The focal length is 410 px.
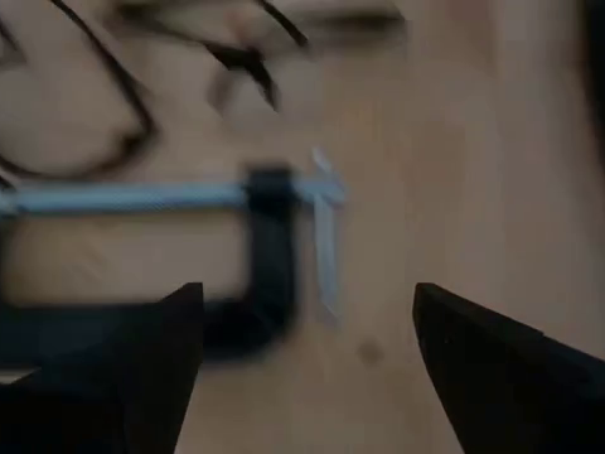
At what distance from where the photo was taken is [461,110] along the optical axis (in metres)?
0.208

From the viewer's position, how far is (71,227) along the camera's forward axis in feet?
0.575

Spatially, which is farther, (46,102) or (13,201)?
(46,102)

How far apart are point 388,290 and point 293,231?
0.049 meters

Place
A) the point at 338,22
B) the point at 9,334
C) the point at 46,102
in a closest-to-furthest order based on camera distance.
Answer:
the point at 9,334
the point at 46,102
the point at 338,22

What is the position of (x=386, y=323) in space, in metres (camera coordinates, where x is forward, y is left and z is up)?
(0.178, -0.035, -0.041)

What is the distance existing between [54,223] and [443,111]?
0.190 m

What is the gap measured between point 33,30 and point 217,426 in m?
0.212

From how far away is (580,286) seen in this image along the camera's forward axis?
19.0 cm

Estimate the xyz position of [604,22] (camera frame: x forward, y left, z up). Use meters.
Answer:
(0.212, -0.145, 0.099)

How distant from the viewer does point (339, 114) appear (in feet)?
0.662

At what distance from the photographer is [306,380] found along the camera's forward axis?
0.553ft

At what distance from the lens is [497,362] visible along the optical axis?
0.076 meters

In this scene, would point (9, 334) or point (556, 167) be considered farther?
point (556, 167)

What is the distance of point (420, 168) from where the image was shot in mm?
198

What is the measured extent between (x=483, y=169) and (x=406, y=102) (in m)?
0.048

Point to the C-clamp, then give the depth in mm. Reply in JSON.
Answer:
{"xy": [114, 266], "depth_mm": 173}

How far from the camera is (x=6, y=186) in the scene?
173mm
